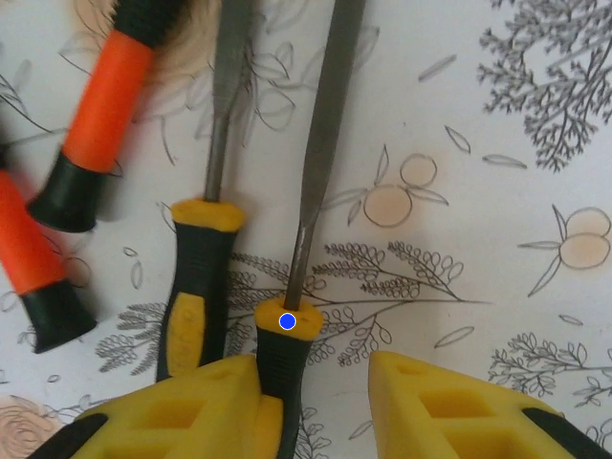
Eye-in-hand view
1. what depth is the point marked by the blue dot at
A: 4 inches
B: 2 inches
A
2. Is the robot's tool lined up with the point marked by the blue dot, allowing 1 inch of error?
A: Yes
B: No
A
